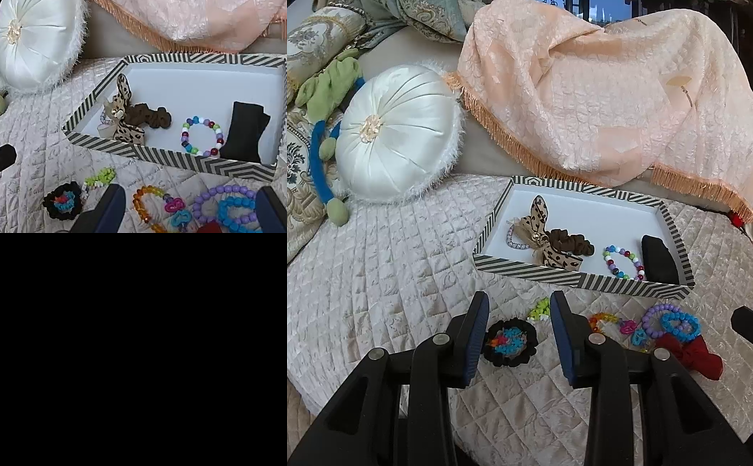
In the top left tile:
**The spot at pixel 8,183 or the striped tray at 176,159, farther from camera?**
spot at pixel 8,183

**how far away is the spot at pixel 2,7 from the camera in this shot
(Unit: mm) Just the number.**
610

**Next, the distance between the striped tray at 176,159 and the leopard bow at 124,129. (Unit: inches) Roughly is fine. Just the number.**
4

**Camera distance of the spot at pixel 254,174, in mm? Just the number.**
242

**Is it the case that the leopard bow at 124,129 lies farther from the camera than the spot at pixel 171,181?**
Yes.

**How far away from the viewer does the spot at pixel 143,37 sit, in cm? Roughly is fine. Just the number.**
58

